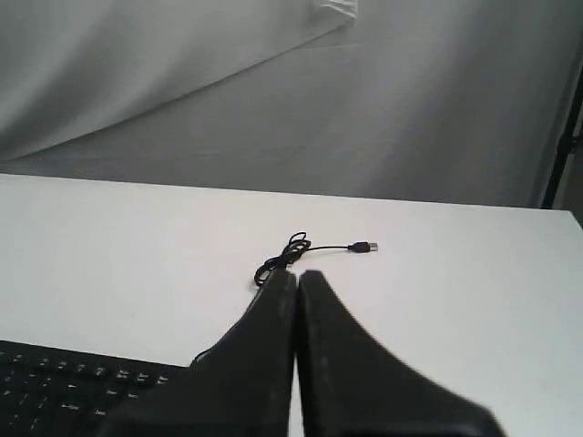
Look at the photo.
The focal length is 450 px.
Which one, up or down in the camera frame, makes the tool point straight at the keyboard at [57, 391]? Answer: down
To center the gripper on the keyboard at [57, 391], go left or right? Answer: left
The keyboard at [57, 391] — how far ahead of the fingertips along the approach axis in cm? Number only. Answer: 21.1
